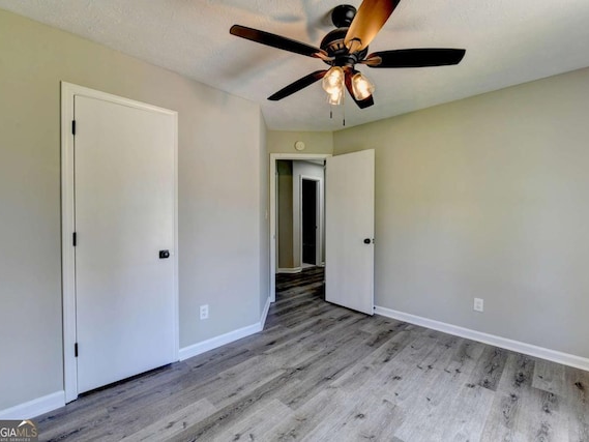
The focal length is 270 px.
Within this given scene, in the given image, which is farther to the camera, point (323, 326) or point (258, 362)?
point (323, 326)

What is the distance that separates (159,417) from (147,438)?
0.16 metres

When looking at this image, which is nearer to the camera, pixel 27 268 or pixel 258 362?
pixel 27 268

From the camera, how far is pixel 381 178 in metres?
3.26

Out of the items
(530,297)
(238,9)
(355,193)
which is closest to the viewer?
(238,9)

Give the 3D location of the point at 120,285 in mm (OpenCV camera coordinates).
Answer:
(-1251, 464, 1976)

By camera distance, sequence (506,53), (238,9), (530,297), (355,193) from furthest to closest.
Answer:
(355,193), (530,297), (506,53), (238,9)

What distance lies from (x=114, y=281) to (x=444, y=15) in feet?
8.88

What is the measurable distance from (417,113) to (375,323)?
94.5 inches

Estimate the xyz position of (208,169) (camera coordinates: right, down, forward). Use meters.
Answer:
(-0.76, -0.46, 2.43)

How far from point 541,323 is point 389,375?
143cm

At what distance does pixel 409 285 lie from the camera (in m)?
3.03

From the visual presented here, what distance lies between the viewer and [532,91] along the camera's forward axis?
7.32ft

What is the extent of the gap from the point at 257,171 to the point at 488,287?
2519mm

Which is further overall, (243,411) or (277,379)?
(277,379)

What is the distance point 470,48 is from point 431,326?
2.56 metres

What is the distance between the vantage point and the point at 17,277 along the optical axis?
161cm

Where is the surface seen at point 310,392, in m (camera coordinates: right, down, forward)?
(0.11, 1.19, 1.84)

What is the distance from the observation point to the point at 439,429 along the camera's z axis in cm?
151

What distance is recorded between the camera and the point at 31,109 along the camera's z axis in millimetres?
1647

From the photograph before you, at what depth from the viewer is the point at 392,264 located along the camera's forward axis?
3167mm

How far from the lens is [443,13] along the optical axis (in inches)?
58.3

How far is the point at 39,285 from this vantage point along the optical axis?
1683 mm
